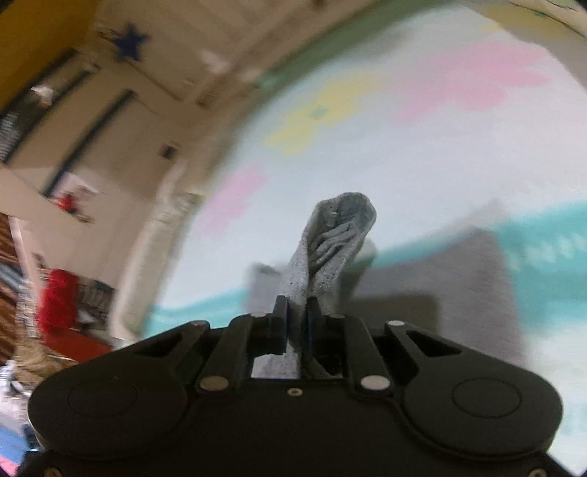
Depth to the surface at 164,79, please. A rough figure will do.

Measured from the camera, the surface at 164,79 is 112cm away.

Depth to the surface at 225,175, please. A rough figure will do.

Measured from the camera, the surface at 225,175 is 84cm away.

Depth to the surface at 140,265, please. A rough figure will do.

Measured from the camera, the surface at 140,265 is 75cm away.

